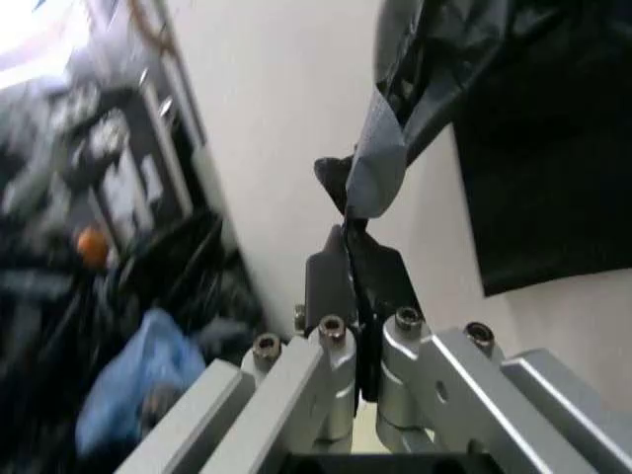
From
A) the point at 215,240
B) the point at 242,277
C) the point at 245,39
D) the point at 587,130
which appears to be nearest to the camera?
the point at 587,130

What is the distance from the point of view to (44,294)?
0.74m

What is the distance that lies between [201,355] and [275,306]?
19.7 cm

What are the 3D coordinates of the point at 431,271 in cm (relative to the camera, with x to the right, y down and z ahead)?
(18.5, 3.7, 49.6)

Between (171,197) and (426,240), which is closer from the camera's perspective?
(426,240)

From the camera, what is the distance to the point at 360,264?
0.387ft

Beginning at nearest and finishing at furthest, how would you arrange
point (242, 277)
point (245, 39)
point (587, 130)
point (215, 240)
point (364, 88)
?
point (587, 130), point (364, 88), point (245, 39), point (242, 277), point (215, 240)

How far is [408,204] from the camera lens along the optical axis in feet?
1.60

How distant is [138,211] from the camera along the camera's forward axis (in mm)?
1149

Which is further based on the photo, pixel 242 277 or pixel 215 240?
pixel 215 240

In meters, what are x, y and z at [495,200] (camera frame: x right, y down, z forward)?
(0.205, -0.032, 0.356)

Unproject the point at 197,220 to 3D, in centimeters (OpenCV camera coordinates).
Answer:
(-36.5, -4.5, 102.9)

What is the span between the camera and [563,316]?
38.9 centimetres

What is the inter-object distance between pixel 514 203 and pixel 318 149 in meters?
0.32

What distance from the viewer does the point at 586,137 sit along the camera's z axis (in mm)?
301

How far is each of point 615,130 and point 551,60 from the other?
0.252 feet

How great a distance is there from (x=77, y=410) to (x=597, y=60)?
0.92 metres

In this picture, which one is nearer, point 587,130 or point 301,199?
point 587,130

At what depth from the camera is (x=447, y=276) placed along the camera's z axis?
0.48 metres

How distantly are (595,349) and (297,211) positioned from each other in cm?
48.9

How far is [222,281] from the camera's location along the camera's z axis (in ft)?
2.63

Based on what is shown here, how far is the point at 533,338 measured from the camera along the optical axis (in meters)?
0.42

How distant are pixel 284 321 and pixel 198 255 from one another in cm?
32.3
